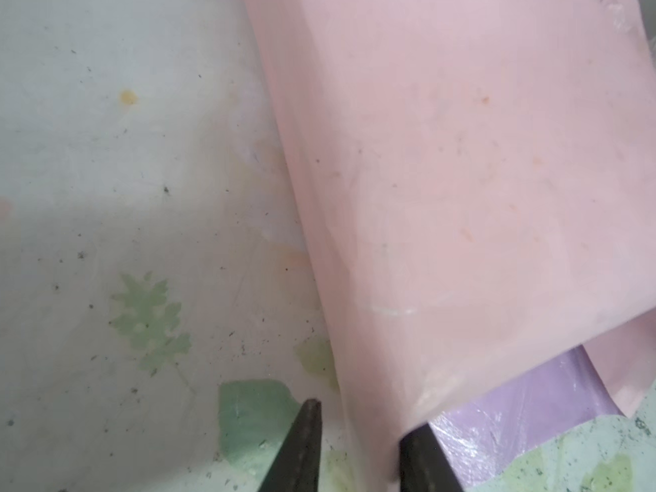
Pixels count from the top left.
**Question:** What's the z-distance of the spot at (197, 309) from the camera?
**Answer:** It's about 13.8 centimetres away.

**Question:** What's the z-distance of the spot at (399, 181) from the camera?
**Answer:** It's about 7.5 centimetres away.

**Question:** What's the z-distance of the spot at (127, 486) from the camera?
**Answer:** It's about 12.6 centimetres away.

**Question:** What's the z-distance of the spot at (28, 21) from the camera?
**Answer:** It's about 14.0 centimetres away.

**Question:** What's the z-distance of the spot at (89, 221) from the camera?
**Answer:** It's about 13.4 centimetres away.

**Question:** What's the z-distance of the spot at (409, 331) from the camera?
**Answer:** It's about 7.0 centimetres away.

